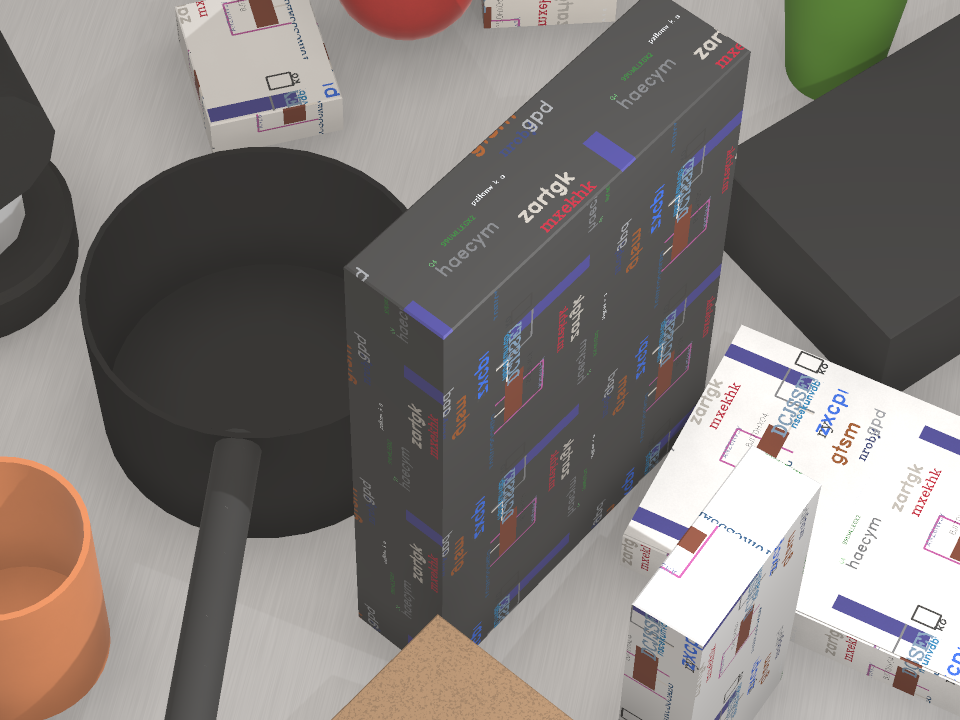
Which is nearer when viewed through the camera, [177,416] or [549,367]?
[549,367]

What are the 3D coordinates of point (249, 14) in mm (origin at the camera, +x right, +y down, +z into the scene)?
(-124, -186, 1604)

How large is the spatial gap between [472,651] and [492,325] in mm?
181

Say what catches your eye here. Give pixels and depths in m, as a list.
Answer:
- box (540,324): 1.247 m

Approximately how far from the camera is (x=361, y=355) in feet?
4.053

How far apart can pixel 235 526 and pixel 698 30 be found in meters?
0.304

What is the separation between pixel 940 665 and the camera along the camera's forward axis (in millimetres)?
1389

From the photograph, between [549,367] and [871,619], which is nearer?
[549,367]

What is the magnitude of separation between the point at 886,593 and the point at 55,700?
0.393 meters

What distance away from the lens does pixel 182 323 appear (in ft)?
4.988

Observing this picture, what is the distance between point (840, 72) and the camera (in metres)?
1.584

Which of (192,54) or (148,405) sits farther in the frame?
(192,54)

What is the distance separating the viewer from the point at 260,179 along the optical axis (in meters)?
1.485

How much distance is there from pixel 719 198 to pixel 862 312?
6.27 inches

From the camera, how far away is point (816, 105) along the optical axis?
1.529 meters

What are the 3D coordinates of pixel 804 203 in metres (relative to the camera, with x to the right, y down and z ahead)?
(0.162, -0.078, 1.494)

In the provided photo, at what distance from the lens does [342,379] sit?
1.503 m

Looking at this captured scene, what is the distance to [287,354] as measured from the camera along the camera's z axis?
4.956 ft
